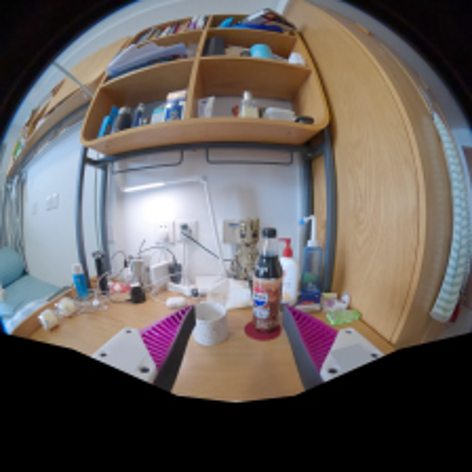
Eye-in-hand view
Q1. How far into the scene is the white cup at <209, 327>, counting from the camera (millimeters)? Answer in JSON.
A1. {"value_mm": 330}

Q2. With the gripper opened to 24 millimetres, will the dark cola-style bottle fit between the fingers? Answer in JSON.
A2. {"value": false}

Q3. Please tell me the depth of the dark cola-style bottle as seen from the camera. Report lengths in millimeters. Answer in JSON.
A3. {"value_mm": 364}

Q4. Along the viewing direction, how far away is the red cap (millimeters)? Answer in JSON.
A4. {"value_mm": 501}

